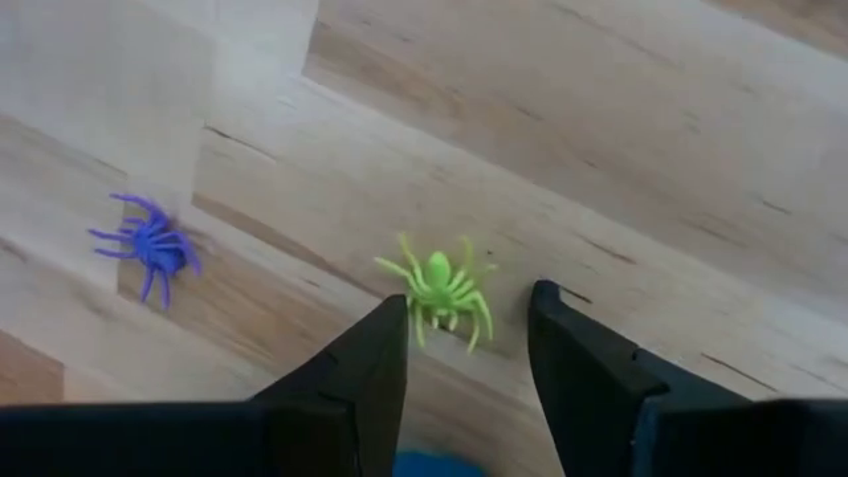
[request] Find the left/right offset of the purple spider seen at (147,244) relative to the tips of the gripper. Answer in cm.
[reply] Should be 9.3 centimeters to the left.
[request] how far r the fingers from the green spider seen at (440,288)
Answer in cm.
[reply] 1.1 centimeters away.
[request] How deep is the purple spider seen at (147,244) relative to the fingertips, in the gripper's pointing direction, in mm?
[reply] Approx. 19 millimeters.
